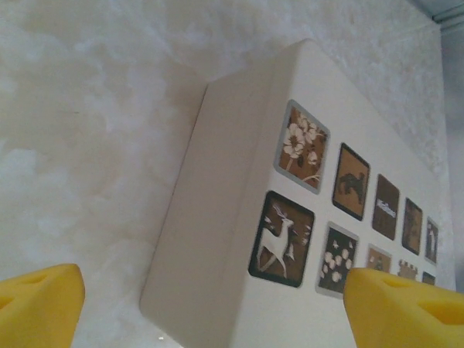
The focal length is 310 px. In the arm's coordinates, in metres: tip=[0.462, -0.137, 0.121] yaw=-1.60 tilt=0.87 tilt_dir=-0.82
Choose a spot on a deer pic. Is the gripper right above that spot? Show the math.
Deer pic: at (275, 243)
Spot straight below the gripper: (96, 245)
Offset right in the picture ≈ 0.052 m
Offset up in the picture ≈ 0.007 m
Picture right, in the arm's axes = (cos(yaw), sin(yaw)) = (cos(-1.60), sin(-1.60)) = (-0.029, -1.000)
Picture up, in the arm's axes = (-sin(yaw), cos(yaw)) = (1.000, -0.029)
Move = offset right × picture right + offset up × picture up = 0.052 × (-0.029, -1.000) + 0.007 × (1.000, -0.029) = (0.005, -0.052) m
Target = tip + move = (0.462, -0.137) + (0.005, -0.052) = (0.467, -0.189) m
Length of the move = √(0.005² + (-0.052)²) = 0.052 m
Lined up (within 0.02 m)? 0.052 ≥ 0.02, so no
